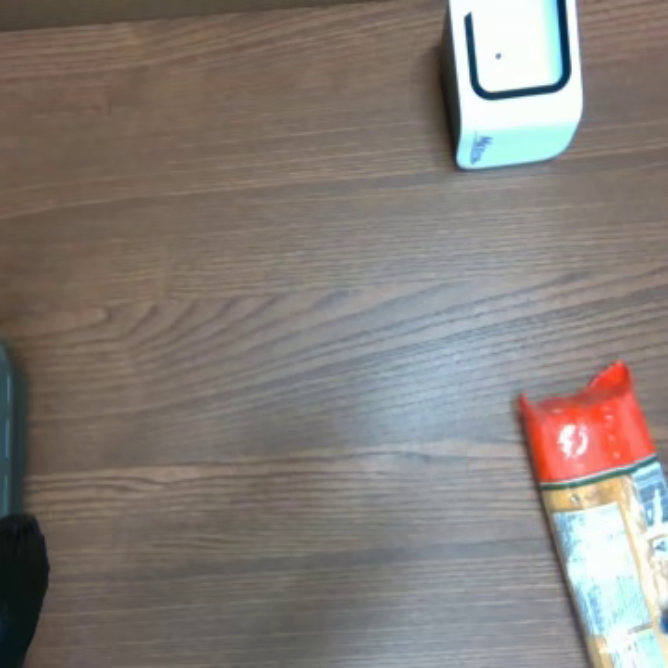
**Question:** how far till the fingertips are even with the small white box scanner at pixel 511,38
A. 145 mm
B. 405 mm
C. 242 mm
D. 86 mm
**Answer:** B

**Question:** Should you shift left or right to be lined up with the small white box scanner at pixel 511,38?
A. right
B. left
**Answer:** A

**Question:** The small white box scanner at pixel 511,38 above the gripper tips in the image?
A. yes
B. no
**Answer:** A

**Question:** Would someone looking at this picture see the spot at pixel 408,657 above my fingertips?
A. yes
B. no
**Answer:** B

